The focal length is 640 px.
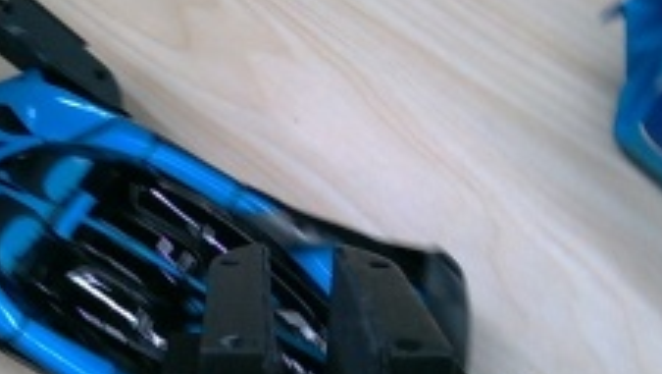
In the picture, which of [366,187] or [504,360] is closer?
[504,360]

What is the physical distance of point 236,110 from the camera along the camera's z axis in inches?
8.40

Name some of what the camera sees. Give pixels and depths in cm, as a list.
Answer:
- car [39, 251]: 14.1 cm

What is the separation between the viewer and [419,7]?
9.33 inches

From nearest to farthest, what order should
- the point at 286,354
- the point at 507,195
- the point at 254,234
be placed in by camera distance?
the point at 286,354
the point at 254,234
the point at 507,195

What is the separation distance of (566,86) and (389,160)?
0.199 ft

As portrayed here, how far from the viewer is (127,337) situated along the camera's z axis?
135 mm

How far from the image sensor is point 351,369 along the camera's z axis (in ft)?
0.29

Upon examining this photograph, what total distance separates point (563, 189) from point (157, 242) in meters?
0.12

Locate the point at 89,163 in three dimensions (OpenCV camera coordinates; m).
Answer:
(-0.060, -0.006, 0.153)

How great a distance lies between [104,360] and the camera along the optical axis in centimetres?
13.3

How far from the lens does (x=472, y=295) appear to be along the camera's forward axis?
0.574 feet

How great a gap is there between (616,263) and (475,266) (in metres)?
0.04

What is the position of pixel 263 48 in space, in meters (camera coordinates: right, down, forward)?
(-0.024, -0.048, 0.229)

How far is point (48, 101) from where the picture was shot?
0.16 meters

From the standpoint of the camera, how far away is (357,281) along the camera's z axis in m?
0.09

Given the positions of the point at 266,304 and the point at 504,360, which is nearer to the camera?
the point at 266,304

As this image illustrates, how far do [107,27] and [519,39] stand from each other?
146mm
